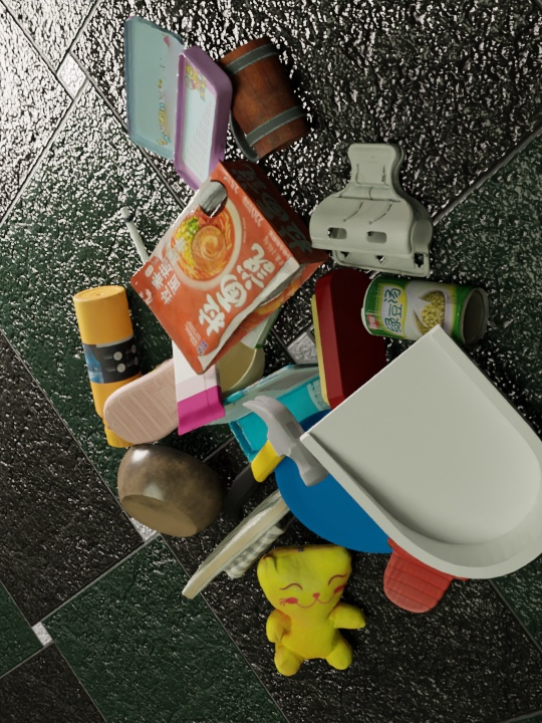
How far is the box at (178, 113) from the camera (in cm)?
107.8
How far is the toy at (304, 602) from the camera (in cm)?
125.5
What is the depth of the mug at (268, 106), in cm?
104.2
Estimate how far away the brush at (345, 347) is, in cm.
103.7
